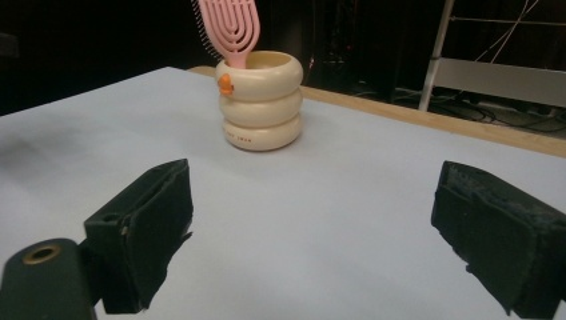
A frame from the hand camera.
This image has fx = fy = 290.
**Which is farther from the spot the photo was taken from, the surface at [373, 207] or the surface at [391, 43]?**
The surface at [391, 43]

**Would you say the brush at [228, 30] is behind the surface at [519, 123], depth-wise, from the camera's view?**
Nope

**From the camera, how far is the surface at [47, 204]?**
29 centimetres

